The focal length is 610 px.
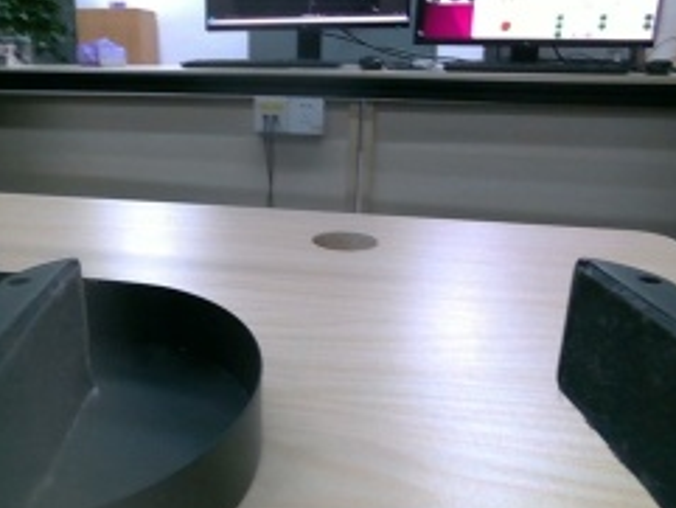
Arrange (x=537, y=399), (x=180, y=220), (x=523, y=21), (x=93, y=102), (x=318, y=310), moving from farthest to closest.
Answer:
(x=523, y=21) > (x=93, y=102) > (x=180, y=220) > (x=318, y=310) > (x=537, y=399)

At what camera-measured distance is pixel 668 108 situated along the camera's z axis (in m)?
1.200

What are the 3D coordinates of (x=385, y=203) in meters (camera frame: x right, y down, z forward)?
(0.111, -0.124, 1.516)

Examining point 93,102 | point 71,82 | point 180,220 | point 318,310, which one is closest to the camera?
point 318,310

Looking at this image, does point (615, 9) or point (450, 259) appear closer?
point (450, 259)

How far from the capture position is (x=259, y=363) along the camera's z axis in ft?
0.692

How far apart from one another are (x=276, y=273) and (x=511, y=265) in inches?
6.28

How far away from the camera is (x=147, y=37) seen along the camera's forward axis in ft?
6.917

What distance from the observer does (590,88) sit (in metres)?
1.222

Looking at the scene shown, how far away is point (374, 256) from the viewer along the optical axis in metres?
0.432

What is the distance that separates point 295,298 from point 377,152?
1162 mm

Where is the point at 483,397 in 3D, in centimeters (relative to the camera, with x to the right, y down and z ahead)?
(5.9, 5.9, 26.0)

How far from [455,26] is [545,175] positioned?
21.86 inches

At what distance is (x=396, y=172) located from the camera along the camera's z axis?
4.869ft

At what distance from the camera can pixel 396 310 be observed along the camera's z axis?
0.345 meters

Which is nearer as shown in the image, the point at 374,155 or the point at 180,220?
the point at 180,220

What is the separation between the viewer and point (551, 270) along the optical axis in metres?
0.419

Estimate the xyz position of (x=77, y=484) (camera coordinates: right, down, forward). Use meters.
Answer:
(-0.084, 0.074, 0.189)

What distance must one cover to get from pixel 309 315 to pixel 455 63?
1262 mm

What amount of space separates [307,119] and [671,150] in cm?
77.8

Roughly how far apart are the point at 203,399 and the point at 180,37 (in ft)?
8.141

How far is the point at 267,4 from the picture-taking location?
1.784 m

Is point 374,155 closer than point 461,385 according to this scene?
No
